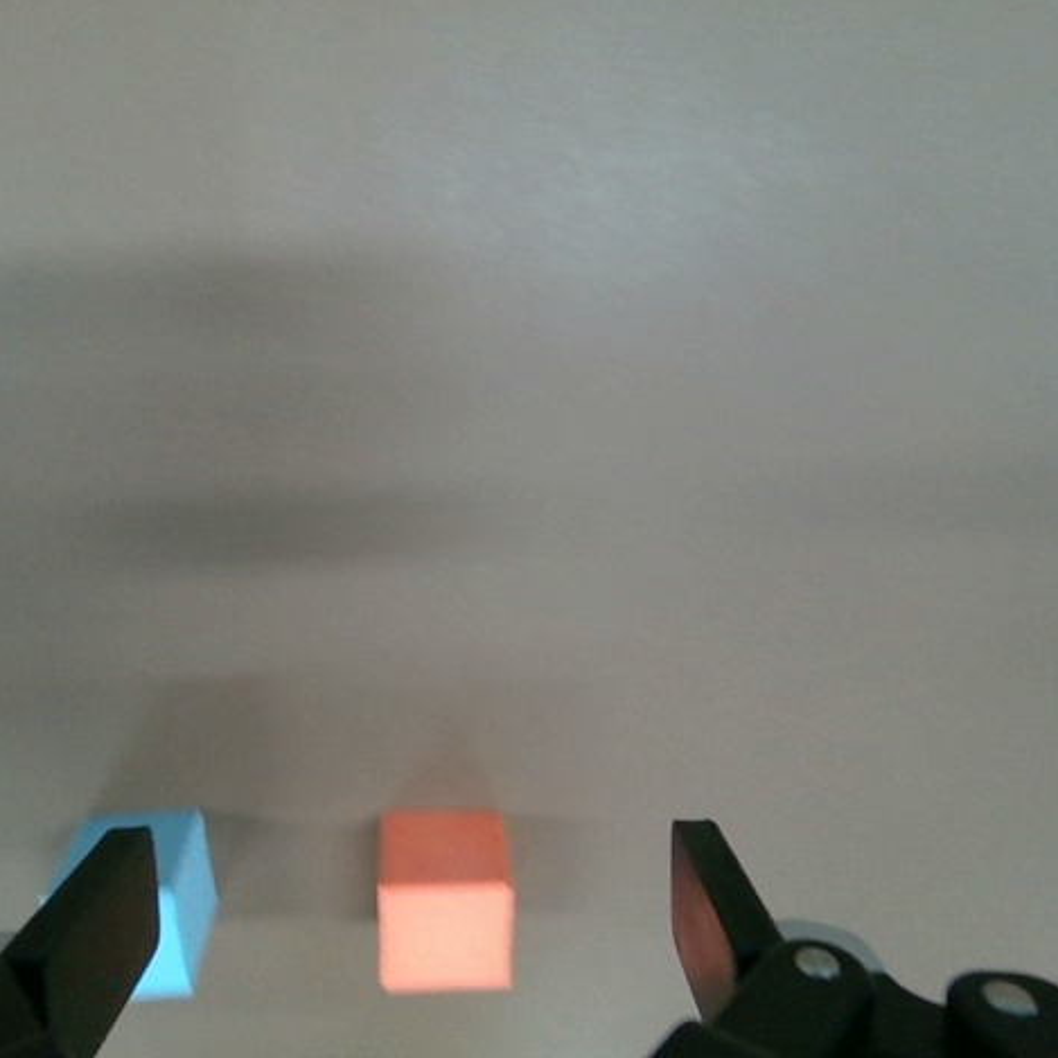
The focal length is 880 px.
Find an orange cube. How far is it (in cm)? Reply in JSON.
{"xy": [445, 901], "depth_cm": 40.6}
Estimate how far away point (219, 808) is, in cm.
45.1
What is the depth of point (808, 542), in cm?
42.7
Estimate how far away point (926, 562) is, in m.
0.434
